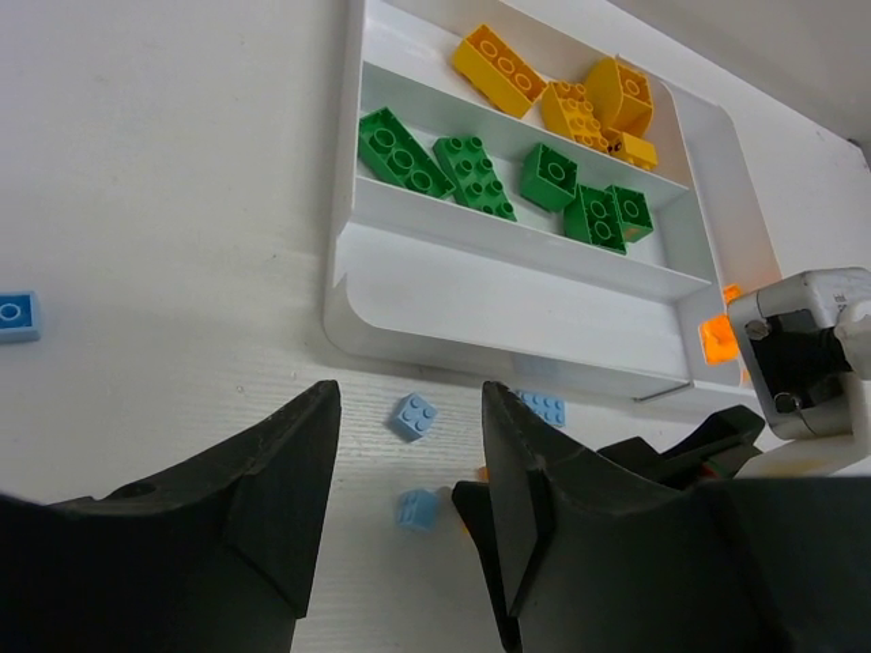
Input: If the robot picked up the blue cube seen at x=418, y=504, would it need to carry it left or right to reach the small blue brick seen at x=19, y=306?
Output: Left
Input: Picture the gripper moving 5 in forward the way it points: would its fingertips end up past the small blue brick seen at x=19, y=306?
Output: Yep
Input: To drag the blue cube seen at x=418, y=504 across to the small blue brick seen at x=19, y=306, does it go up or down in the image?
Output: Up
